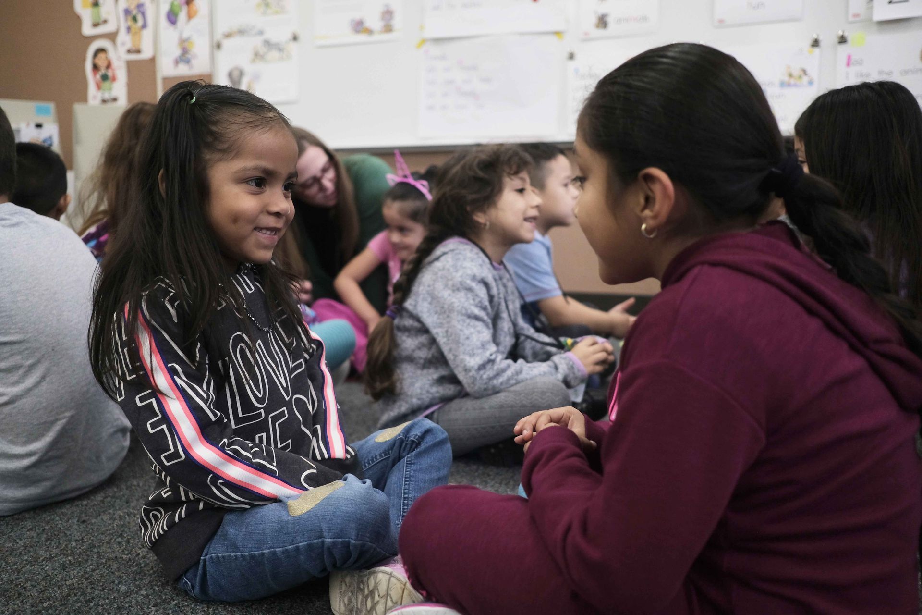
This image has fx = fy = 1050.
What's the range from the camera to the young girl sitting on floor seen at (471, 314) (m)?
1.91 metres
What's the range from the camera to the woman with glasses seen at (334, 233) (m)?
2.65 metres
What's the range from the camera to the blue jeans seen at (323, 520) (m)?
1.42 metres
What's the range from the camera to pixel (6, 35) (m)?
3.84 metres
